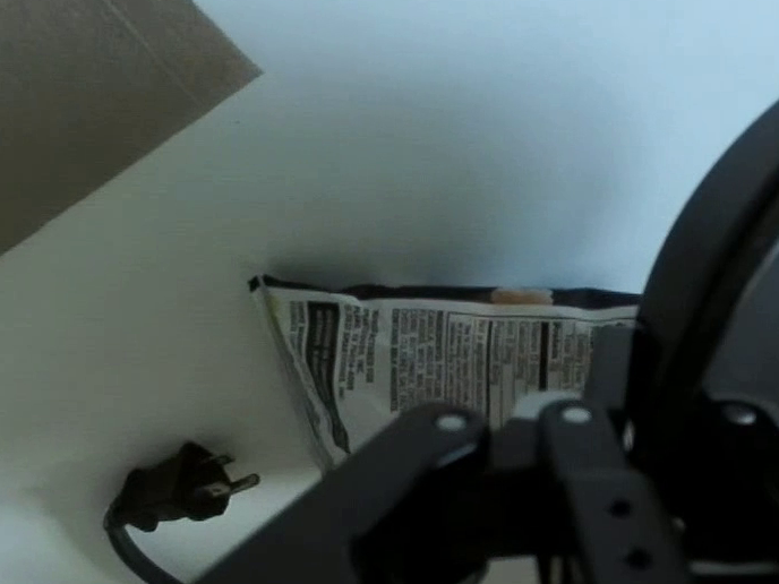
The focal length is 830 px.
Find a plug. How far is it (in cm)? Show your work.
Position in the image: (181, 489)
Opposite edges: (162, 461), (192, 519)
Span in the image = sqrt((192 - 162)^2 + (519 - 461)^2) = 65 px
Physical span ≈ 2.7 cm
Depth = focal length * physical span / span in the image = 830 * 2.7 / 65 = 34.5 cm
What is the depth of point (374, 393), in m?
0.276
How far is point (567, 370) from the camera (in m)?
0.270
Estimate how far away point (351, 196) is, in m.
0.254
